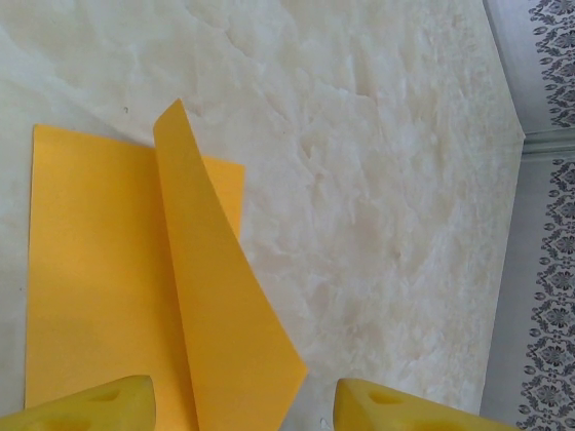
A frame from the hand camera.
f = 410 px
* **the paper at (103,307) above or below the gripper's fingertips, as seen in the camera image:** above
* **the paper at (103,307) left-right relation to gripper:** left
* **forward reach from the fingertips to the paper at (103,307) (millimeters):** 62
